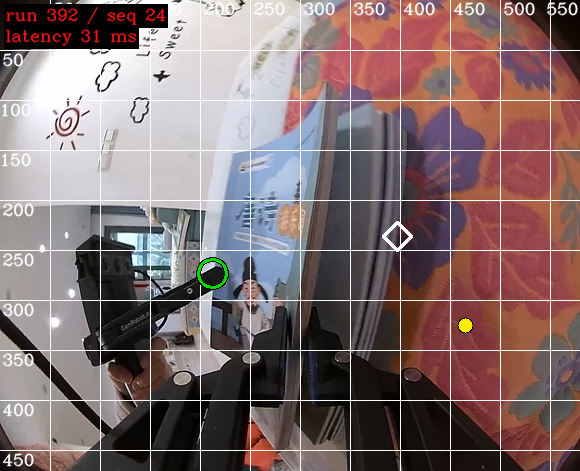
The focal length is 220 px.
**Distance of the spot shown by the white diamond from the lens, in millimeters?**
It's roughly 114 mm from the lens.

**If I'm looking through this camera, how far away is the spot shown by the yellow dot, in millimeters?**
Its depth is about 80 mm.

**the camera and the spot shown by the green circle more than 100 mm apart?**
yes

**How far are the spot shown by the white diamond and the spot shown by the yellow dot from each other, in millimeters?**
approx 61 mm

